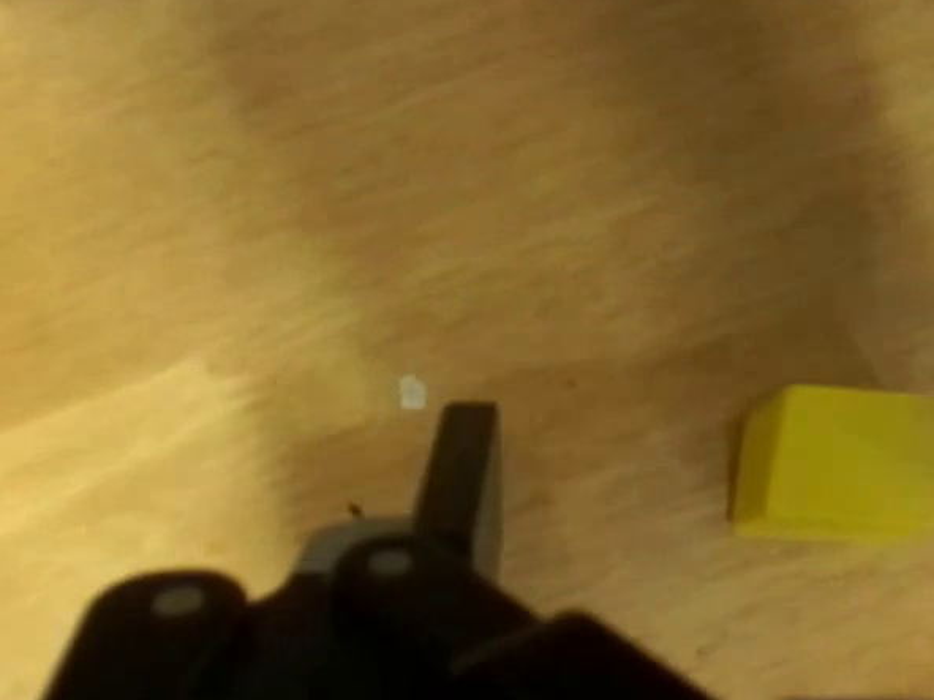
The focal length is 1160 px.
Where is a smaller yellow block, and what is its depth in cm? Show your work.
Pixel: (847, 451)
Edges: (842, 539), (849, 389)
Size in pixels = sqrt((849 - 842)^2 + (539 - 389)^2) = 150 px
Physical size: about 2.3 cm
Distance from the camera = focal length * physical size / size in pixels = 1160 * 2.3 / 150 = 17.8 cm
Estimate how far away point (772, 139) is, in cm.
17.7
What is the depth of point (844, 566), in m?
0.196
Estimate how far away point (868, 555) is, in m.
0.196
